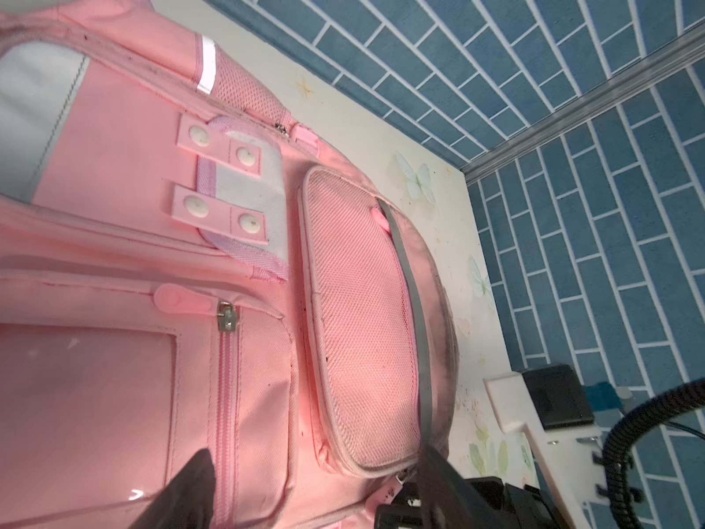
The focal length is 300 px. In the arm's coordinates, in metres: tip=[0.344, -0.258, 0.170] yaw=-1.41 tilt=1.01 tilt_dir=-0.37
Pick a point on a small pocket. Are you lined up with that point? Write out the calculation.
Small pocket: pixel (361, 331)
Going straight down, the gripper lands at: (230, 444)
Gap right in the image ≈ 0.091 m
Gap up in the image ≈ 0.060 m
Image right, in the arm's axes = (cos(yaw), sin(yaw)) = (cos(-1.41), sin(-1.41)) = (0.160, -0.987)
Image up, in the arm's axes = (-sin(yaw), cos(yaw)) = (0.987, 0.160)
Move = gap right × image right + gap up × image up = 0.091 × (0.160, -0.987) + 0.060 × (0.987, 0.160) = (0.074, -0.080) m
Goal = tip + move = (0.344, -0.258) + (0.074, -0.080) = (0.418, -0.338) m
Distance to move = √(0.074² + (-0.080)²) = 0.109 m
Lined up (within 0.02 m)? 0.109 ≥ 0.02, so no
